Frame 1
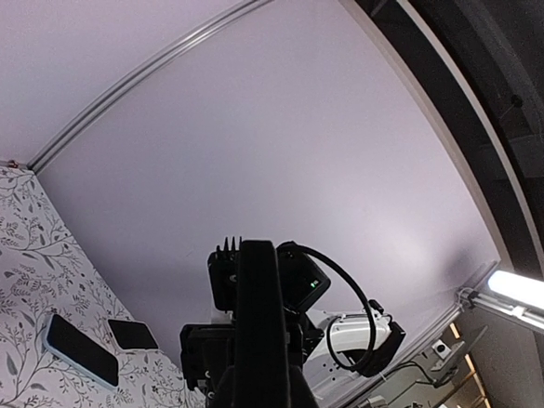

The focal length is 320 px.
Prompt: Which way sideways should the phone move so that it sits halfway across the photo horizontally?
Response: right

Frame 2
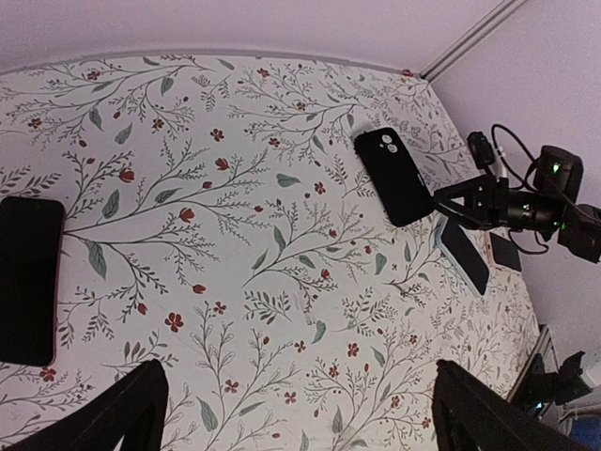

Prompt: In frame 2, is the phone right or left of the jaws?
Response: right

